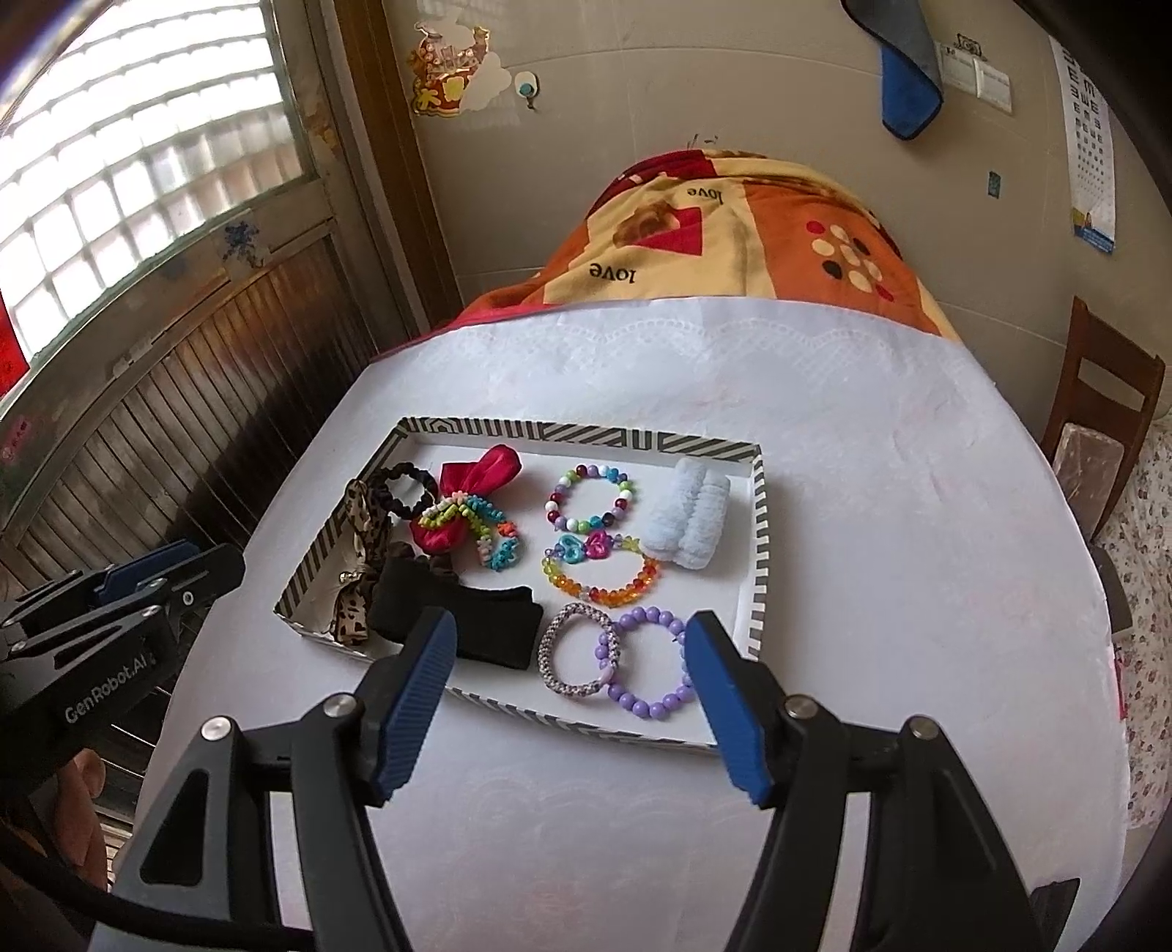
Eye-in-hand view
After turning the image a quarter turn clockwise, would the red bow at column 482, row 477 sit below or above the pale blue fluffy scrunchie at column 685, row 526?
above
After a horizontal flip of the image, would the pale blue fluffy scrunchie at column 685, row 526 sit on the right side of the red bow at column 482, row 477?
no
